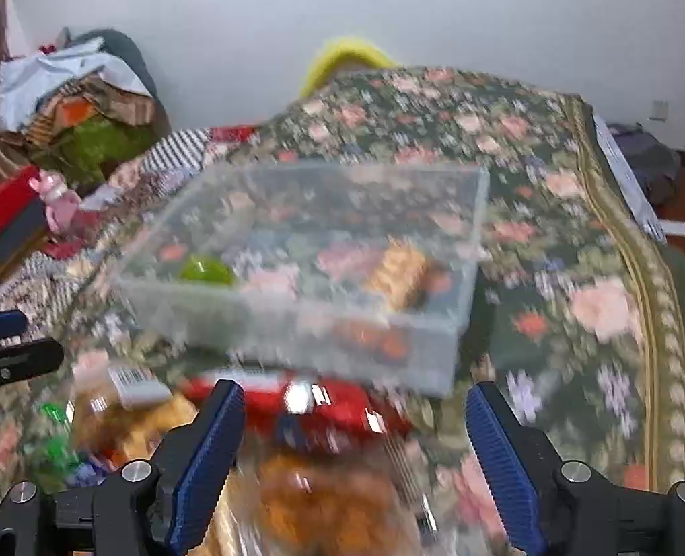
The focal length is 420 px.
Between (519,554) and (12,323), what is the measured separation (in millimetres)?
331

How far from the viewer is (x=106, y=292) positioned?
39.5 cm

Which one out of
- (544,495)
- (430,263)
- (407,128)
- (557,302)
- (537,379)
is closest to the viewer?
(544,495)

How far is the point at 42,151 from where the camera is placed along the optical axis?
1.312 metres

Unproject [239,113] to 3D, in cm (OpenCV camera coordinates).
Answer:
(-44.5, -71.2, 166.6)

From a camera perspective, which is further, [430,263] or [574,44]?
[574,44]

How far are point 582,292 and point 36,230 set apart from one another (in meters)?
1.336

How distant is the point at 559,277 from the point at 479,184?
0.304 feet

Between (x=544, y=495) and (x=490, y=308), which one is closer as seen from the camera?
(x=544, y=495)

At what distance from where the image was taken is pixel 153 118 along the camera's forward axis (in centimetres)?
155.7

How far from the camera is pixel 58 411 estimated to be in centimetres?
23.4

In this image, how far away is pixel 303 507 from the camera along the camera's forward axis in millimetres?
144

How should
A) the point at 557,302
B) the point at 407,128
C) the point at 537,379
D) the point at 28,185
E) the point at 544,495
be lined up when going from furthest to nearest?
the point at 28,185 → the point at 407,128 → the point at 557,302 → the point at 537,379 → the point at 544,495

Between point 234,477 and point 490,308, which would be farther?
point 490,308

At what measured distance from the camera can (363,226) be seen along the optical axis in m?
0.361

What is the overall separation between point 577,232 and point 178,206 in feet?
1.195

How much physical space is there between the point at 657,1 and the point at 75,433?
189.3cm

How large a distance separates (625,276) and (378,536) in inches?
9.79

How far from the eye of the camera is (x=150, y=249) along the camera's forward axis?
31.2 cm

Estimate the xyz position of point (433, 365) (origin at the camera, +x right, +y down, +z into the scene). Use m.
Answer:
(0.050, 0.048, 0.224)

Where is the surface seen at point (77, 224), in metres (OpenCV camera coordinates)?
(-0.747, -0.155, 0.999)

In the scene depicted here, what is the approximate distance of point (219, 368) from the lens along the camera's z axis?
289 millimetres

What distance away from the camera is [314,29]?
54.01 inches
